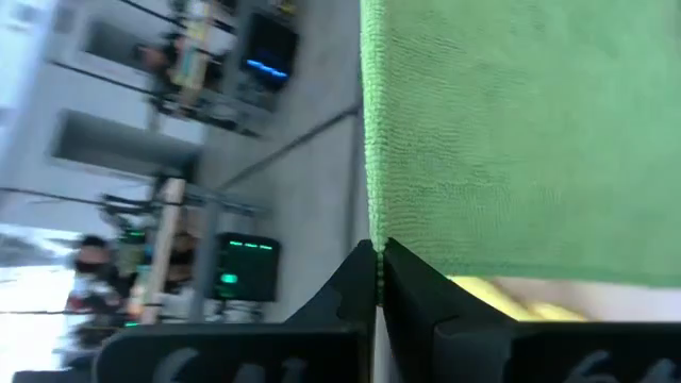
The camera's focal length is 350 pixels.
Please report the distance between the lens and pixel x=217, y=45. ~323 cm
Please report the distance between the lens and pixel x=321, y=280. ~221 cm
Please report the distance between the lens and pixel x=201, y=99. ~343 cm
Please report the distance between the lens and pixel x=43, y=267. ~290 cm
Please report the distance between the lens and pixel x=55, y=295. ~290 cm
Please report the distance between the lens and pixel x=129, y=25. ~348 cm
